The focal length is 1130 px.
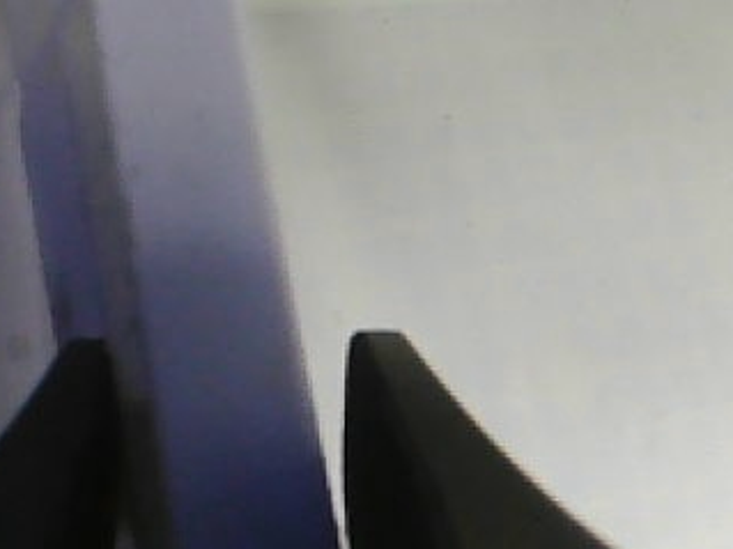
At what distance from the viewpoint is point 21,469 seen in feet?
0.29

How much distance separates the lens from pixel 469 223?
1.192 feet

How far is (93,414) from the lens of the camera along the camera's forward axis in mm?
98

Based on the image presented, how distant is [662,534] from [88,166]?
0.29m

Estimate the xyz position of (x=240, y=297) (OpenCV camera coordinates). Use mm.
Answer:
(-12, 2, 104)

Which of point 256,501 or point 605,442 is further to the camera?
point 605,442

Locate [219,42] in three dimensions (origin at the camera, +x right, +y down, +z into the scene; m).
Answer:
(-0.014, -0.022, 0.108)

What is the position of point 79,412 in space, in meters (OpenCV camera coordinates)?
(-0.025, 0.012, 0.098)

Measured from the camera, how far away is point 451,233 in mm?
361

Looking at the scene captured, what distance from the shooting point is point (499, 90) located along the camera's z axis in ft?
1.22

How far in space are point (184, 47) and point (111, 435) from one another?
0.04m

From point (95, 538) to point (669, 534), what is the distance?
302 mm

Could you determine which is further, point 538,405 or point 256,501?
point 538,405

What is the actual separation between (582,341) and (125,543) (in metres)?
0.28

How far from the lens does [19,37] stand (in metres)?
0.14

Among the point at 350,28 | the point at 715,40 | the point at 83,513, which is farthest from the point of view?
the point at 715,40

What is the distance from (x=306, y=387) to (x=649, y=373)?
28.9cm

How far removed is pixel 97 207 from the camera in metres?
0.11

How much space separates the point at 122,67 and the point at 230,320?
0.03 meters

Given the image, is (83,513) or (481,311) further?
(481,311)

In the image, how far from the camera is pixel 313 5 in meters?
0.34

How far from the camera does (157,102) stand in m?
0.10

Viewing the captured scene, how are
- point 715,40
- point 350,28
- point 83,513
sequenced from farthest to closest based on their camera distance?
point 715,40, point 350,28, point 83,513
